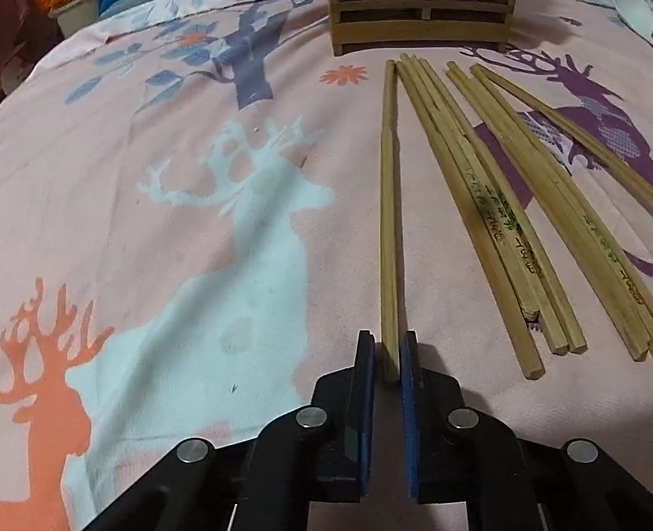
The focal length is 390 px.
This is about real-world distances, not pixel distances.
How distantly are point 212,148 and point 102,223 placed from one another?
7.1 centimetres

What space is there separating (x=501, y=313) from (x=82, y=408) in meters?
0.166

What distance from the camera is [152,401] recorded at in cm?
12.2

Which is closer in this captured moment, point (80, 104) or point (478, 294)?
point (478, 294)

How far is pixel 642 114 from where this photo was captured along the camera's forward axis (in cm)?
19.0

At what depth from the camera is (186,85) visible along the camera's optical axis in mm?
236

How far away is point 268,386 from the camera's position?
0.407 feet

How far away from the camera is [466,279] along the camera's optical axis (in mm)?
139

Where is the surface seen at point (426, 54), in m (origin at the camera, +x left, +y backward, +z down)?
(-0.069, -0.243, -0.154)

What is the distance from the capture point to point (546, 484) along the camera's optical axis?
2.28 inches

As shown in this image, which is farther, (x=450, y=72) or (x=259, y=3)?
(x=259, y=3)

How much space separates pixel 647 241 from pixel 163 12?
0.507 metres

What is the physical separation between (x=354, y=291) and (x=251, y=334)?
0.041 metres

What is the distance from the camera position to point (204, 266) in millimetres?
152

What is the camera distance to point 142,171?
19.0 cm

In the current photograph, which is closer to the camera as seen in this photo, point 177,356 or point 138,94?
point 177,356

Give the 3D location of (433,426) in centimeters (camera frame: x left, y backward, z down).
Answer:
(-2.2, -7.5, 3.5)
